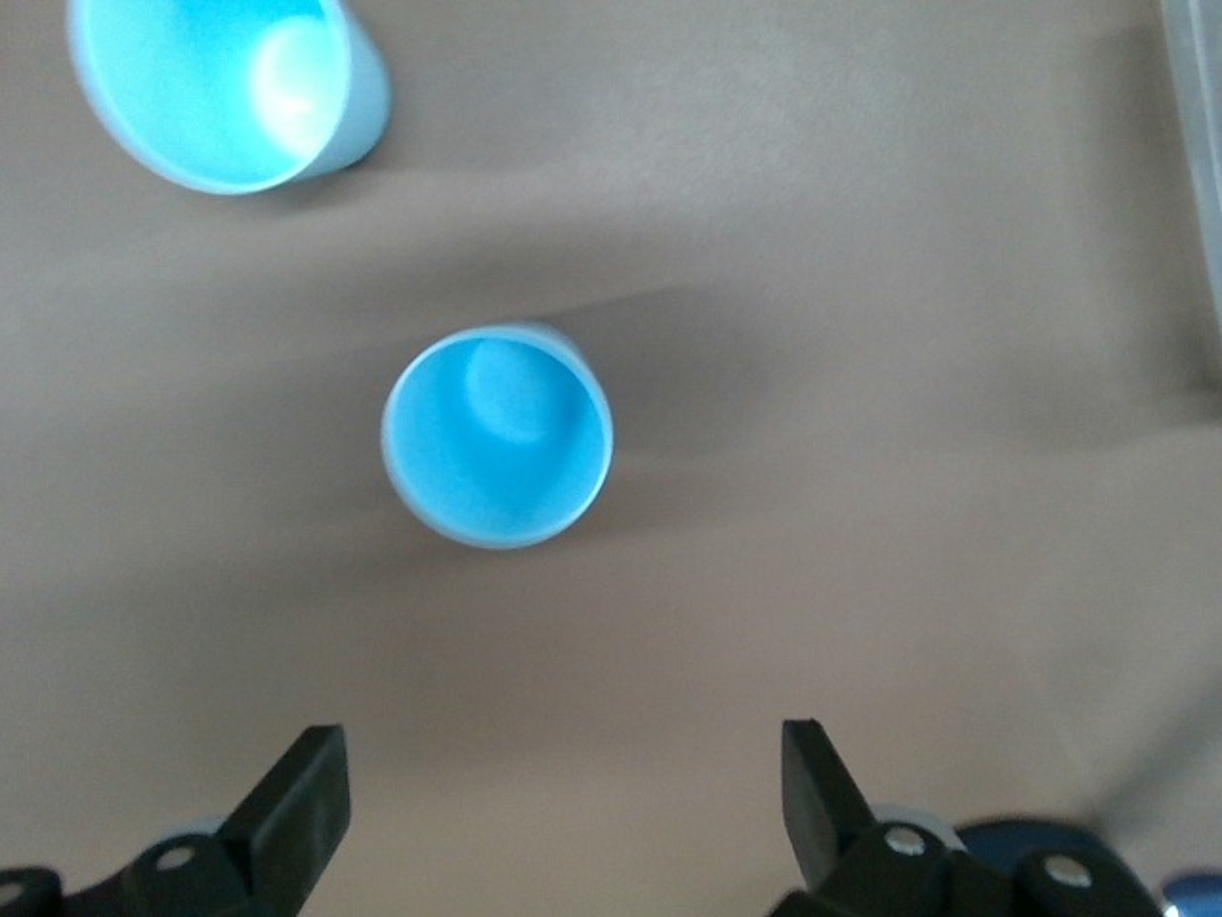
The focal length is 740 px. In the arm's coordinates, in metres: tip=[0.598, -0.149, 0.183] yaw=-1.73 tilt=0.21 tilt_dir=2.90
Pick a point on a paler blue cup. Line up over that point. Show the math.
Paler blue cup: at (499, 438)
Where the gripper would land: (594, 460)
Offset right in the image ≈ -0.043 m
Offset up in the image ≈ 0.011 m
Image right, in the arm's axes = (cos(yaw), sin(yaw)) = (cos(-1.73), sin(-1.73)) = (-0.159, -0.987)
Image up, in the arm's axes = (-sin(yaw), cos(yaw)) = (0.987, -0.159)
Move = offset right × image right + offset up × image up = -0.043 × (-0.159, -0.987) + 0.011 × (0.987, -0.159) = (0.018, 0.041) m
New position = tip + move = (0.598, -0.149) + (0.018, 0.041) = (0.616, -0.108) m
Distance to move = √(0.018² + 0.041²) = 0.045 m
Already lined up (within 0.02 m)? 0.045 ≥ 0.02, so no
